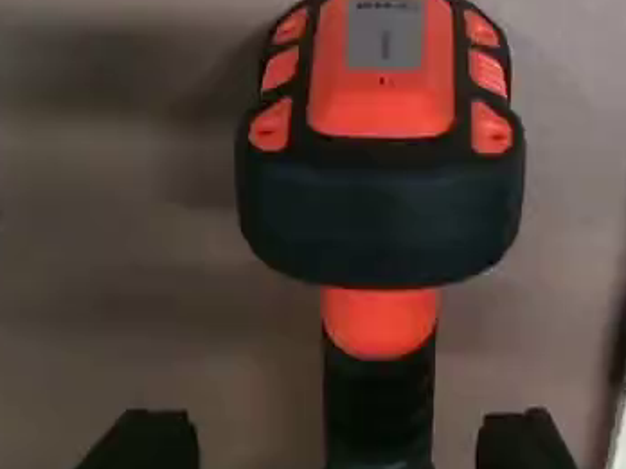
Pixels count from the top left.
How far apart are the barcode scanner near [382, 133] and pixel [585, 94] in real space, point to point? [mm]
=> 105 mm
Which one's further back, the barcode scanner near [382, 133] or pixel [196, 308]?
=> pixel [196, 308]
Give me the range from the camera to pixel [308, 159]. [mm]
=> 149 mm
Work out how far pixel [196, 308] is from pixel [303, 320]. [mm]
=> 39 mm
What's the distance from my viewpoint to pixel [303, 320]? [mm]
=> 257 mm
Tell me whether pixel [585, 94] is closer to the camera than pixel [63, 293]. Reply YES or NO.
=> YES
